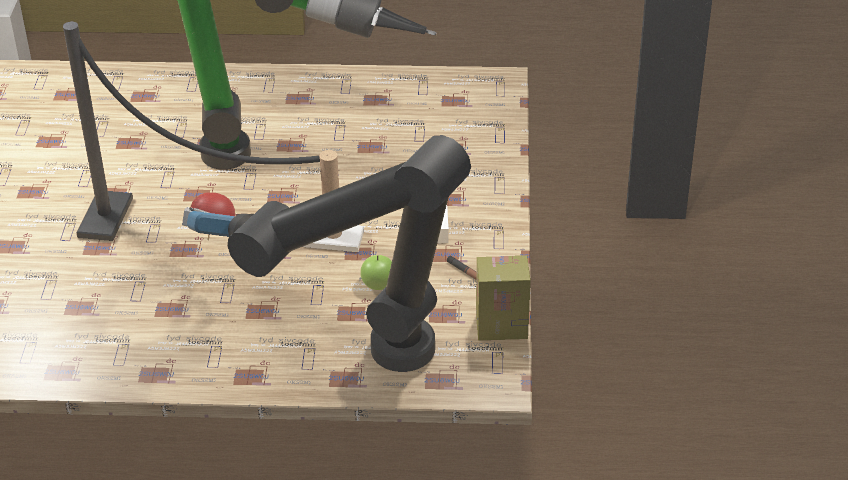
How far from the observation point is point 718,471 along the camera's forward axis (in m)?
3.551

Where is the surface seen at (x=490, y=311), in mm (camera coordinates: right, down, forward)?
(106, 114, 2553)

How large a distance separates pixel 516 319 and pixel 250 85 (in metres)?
0.874

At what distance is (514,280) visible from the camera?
2.512m

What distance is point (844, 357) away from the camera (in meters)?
3.818

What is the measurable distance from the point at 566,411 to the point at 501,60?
143.9 cm

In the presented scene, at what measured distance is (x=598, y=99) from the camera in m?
4.630

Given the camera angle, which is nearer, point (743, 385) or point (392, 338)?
point (392, 338)

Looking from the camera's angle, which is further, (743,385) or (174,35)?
(174,35)

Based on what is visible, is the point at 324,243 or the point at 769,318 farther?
the point at 769,318

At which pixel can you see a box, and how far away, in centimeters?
[502,297], 253.4 centimeters

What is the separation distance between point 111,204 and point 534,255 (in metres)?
1.521

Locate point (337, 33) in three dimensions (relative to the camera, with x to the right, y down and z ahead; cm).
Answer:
(-26.5, -63.2, 491.0)

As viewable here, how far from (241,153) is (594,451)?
116.6cm

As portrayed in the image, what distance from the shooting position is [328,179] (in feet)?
8.808

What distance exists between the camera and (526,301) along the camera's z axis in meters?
2.541

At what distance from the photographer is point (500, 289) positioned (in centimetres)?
252.3

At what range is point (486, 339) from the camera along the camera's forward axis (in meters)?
2.592
